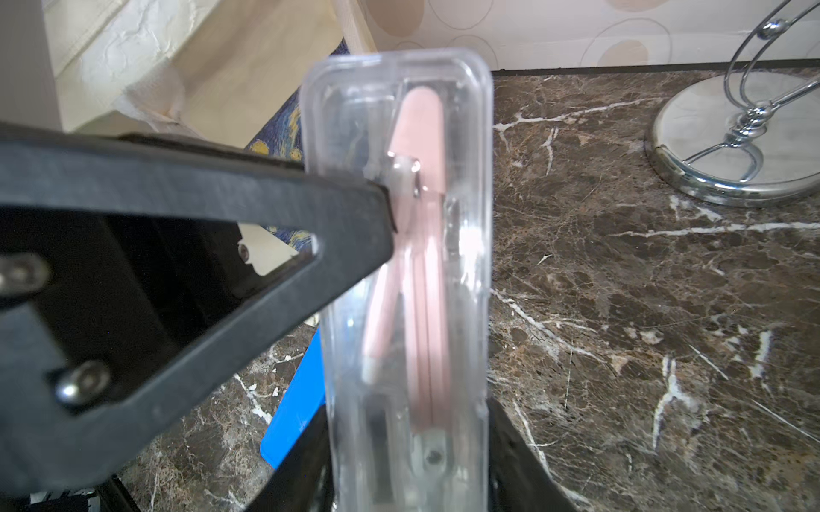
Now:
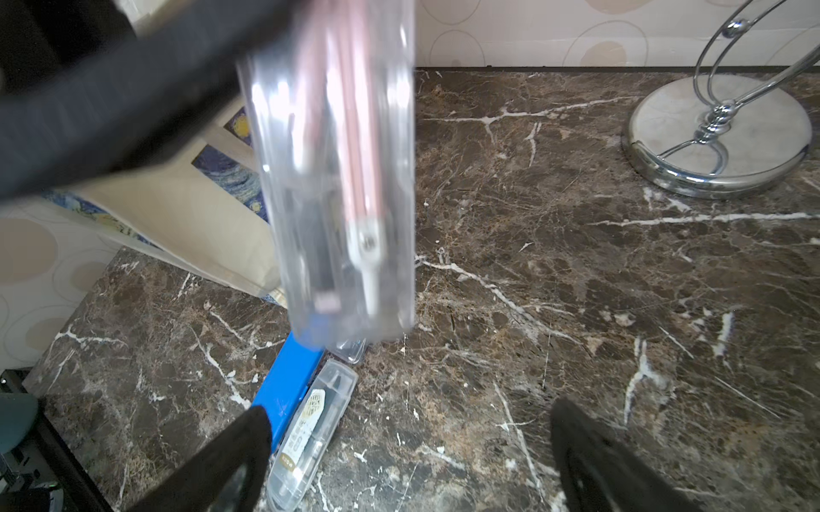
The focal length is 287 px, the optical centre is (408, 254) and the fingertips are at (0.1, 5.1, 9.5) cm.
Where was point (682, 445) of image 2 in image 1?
[717, 473]
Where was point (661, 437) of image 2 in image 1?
[693, 463]
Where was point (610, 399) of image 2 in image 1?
[637, 421]
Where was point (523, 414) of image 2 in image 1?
[545, 434]
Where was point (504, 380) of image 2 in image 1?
[524, 399]
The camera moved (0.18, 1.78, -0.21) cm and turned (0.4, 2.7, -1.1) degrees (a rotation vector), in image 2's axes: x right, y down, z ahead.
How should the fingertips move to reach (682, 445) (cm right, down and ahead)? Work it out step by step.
Same point in image 1: (717, 473)
Lens distortion: small
Without the rotation = (717, 473) rotated by (-0.4, -2.7, 1.1) degrees = (687, 471)
Disparity in y = 471 - 445 = 26 px
Pixels from centre = 471 - 254 = 217 px
Depth = (focal length * move down - pixels from centre * move ahead) / disparity = (287 * 1.78 - 217 * (-0.21)) / 26 = (510.86 - (-45.57)) / 26 = 556.43 / 26 = 21.4 cm
Right of the camera ≈ 20.5 cm
Down from the camera ≈ 13.3 cm
From the fingertips = (right, down, depth) - fingertips = (20.5, 13.3, 21.4) - (0.1, 5.1, 9.5) = (20.4, 8.2, 11.9) cm
Between the fingers? no
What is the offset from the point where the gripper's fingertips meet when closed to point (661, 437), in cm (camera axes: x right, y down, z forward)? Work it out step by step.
Same point in image 1: (693, 463)
Lens distortion: small
Without the rotation = (693, 463) rotated by (-0.4, -2.7, 1.1) degrees = (665, 462)
Disparity in y = 462 - 437 = 25 px
Pixels from centre = 462 - 254 = 208 px
Depth = (focal length * move down - pixels from centre * move ahead) / disparity = (287 * 1.78 - 208 * (-0.21)) / 25 = (510.86 - (-43.68)) / 25 = 554.54 / 25 = 22.2 cm
Right of the camera ≈ 19.6 cm
Down from the camera ≈ 13.2 cm
From the fingertips = (right, down, depth) - fingertips = (19.6, 13.2, 22.2) - (0.1, 5.1, 9.5) = (19.5, 8.1, 12.7) cm
Between the fingers? no
